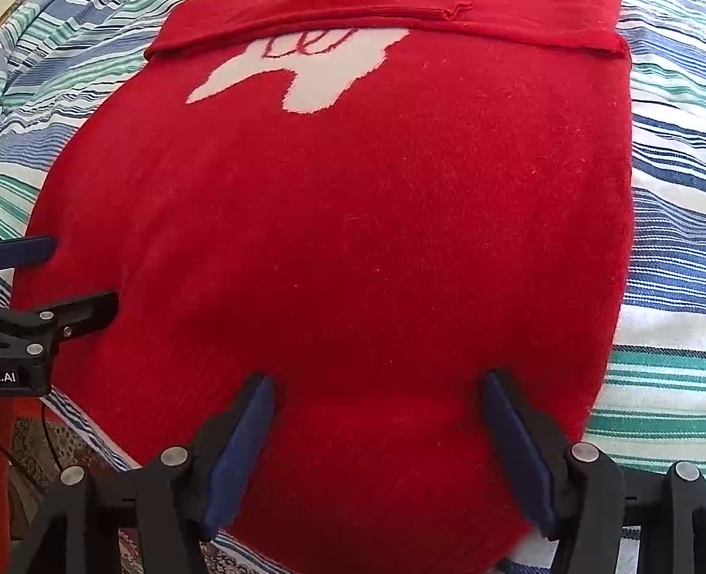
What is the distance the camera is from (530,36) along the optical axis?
162mm

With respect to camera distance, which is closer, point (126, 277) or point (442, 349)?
point (442, 349)

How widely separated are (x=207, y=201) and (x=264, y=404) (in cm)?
8.5

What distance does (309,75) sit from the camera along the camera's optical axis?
0.171 metres

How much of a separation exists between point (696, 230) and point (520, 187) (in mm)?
74

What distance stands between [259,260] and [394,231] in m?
0.045

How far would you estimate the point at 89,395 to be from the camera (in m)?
0.122

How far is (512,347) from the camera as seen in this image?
96 millimetres

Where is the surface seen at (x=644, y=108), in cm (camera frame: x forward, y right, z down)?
(12.9, 14.2, -8.7)

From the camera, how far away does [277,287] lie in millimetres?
116

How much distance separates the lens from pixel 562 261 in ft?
0.331

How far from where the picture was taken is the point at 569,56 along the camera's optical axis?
15.1cm

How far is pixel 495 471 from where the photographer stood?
0.083 metres

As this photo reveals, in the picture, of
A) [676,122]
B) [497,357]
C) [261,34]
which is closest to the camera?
[497,357]

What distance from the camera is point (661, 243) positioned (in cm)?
9.6

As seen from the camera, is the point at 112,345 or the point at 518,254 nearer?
the point at 518,254

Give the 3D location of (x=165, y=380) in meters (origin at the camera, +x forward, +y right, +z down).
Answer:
(0.116, -0.065, 0.032)

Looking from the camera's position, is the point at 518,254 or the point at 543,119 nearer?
the point at 518,254

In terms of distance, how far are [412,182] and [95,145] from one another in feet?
0.715

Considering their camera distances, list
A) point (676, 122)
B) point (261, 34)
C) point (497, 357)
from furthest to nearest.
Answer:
point (261, 34), point (676, 122), point (497, 357)

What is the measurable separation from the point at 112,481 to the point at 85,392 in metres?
0.080

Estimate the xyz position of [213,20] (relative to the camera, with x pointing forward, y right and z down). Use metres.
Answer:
(0.258, -0.128, -0.234)
